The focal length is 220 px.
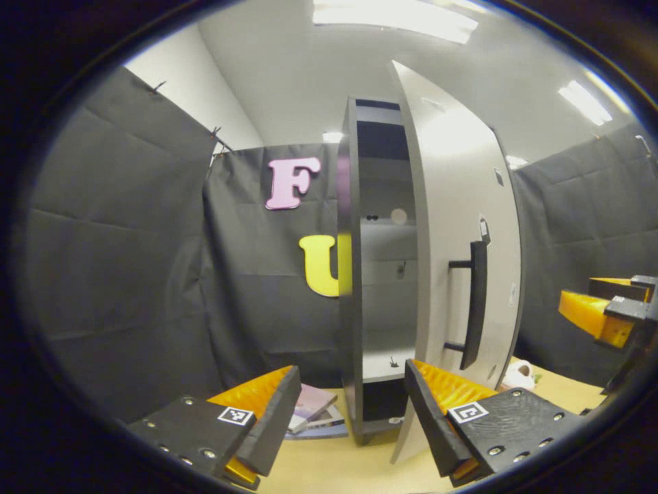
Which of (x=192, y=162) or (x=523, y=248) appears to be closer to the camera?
(x=523, y=248)

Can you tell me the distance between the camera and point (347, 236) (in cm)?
39.3

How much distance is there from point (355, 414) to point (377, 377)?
0.391 ft

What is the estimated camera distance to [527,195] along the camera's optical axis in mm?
836

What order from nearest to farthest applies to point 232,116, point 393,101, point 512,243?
point 512,243, point 393,101, point 232,116

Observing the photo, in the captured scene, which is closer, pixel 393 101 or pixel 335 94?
pixel 393 101

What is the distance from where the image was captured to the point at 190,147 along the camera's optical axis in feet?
2.76

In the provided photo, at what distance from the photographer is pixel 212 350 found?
2.701 ft

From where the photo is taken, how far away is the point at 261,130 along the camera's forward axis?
2386 mm

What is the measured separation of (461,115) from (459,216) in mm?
244

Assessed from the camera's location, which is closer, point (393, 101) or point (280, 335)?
point (393, 101)

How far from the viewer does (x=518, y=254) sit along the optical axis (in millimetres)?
325

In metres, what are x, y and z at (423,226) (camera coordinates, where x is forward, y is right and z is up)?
(0.184, 0.085, 0.021)

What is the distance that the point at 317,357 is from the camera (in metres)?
0.89

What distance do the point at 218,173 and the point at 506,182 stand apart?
124.4cm

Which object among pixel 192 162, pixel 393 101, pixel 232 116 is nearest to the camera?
pixel 393 101

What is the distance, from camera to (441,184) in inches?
7.62

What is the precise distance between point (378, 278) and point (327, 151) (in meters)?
0.87

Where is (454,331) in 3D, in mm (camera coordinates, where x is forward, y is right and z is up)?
(188, 132, -102)

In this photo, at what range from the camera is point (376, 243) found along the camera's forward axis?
2.124 ft

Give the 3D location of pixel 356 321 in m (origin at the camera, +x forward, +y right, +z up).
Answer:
(0.336, 0.044, -0.138)

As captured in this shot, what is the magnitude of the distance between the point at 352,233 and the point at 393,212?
37.5 centimetres

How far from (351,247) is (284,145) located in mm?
1063
